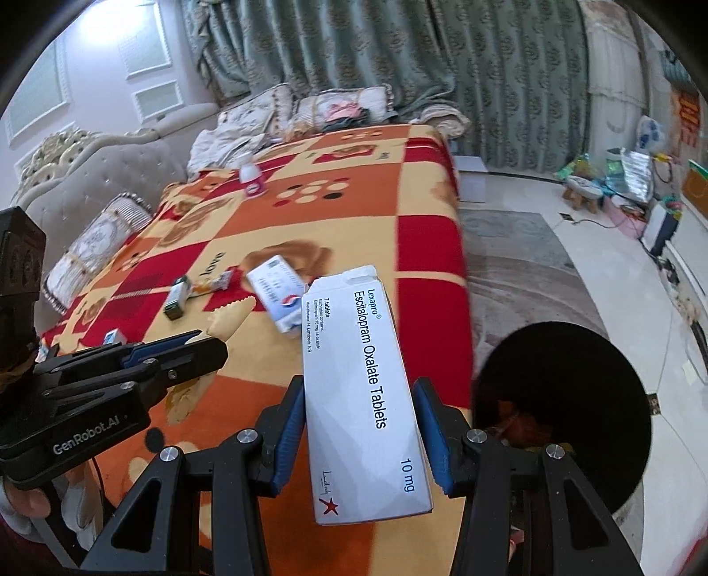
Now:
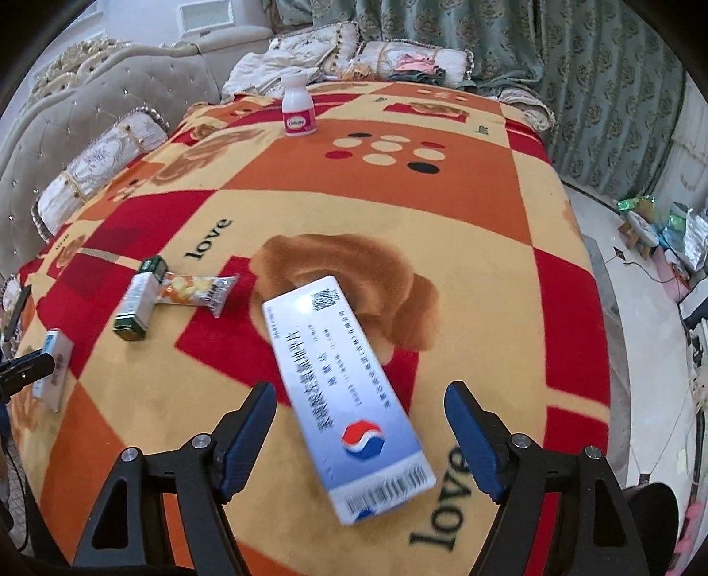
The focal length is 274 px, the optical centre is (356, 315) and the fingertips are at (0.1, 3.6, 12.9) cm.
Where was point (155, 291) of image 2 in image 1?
[187, 292]
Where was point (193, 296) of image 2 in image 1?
[211, 283]
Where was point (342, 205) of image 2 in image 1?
[284, 229]
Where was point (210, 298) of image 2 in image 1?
[221, 280]
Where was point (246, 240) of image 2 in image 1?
[234, 258]
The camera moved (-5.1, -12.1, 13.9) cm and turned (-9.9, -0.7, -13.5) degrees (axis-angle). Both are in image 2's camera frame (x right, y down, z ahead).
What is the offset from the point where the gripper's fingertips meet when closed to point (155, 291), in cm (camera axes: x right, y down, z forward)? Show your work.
Same point in image 1: (187, 292)
Lens distortion: too large to triangulate
Depth by eye ~ 17.5 cm
Right of the camera ~ -16.0 cm
Down from the camera ~ -1.9 cm
Offset = (right, down, depth) - fingertips = (-16.0, -1.9, 17.5) - (0.1, 3.6, 12.9) = (-16.1, -5.5, 4.6) cm
Is that point where the fingertips would close? no
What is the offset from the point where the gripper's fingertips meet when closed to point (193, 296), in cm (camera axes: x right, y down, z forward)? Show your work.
Same point in image 1: (211, 283)
Lens distortion: too large to triangulate
Depth by eye ~ 16.0 cm
Right of the camera ~ -10.9 cm
Down from the camera ~ -1.2 cm
Offset = (right, down, depth) - fingertips = (-10.9, -1.2, 16.0) - (0.1, 3.6, 12.9) = (-11.0, -4.8, 3.1) cm
Is that point where the fingertips would close? no
